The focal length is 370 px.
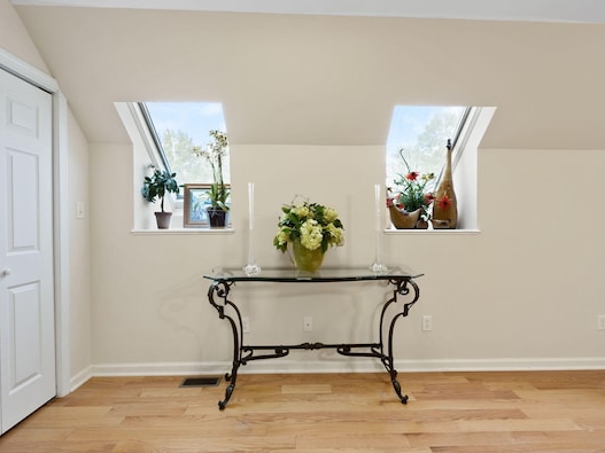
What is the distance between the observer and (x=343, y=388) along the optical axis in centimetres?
240

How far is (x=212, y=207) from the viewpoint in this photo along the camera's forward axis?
9.02 ft

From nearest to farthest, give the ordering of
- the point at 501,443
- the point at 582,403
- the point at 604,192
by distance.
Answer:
the point at 501,443 → the point at 582,403 → the point at 604,192

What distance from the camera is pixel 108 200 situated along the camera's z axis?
262 centimetres

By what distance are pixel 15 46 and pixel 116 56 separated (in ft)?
1.53

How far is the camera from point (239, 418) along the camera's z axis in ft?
6.76

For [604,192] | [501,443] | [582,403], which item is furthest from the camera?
[604,192]

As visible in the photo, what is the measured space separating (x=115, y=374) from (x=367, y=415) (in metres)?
1.77

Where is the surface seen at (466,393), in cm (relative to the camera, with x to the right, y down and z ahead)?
(103, 105, 231)

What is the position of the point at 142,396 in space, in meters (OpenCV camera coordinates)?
(-0.99, 1.06, 2.34)

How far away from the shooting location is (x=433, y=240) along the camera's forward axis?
105 inches

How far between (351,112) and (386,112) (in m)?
0.23

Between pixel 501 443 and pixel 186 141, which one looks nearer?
pixel 501 443

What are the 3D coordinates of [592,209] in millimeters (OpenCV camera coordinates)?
(2125, -126, 2669)

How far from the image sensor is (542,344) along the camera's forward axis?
2.69 m

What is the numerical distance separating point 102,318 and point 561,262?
332 cm

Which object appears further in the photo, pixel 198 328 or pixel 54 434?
pixel 198 328

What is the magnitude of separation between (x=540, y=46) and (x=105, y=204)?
2931 millimetres

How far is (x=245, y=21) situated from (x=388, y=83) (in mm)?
920

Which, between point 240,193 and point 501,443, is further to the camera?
point 240,193

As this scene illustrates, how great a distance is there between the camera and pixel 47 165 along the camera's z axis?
2.20 meters

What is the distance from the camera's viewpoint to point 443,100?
2.40 meters

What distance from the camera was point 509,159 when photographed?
267cm
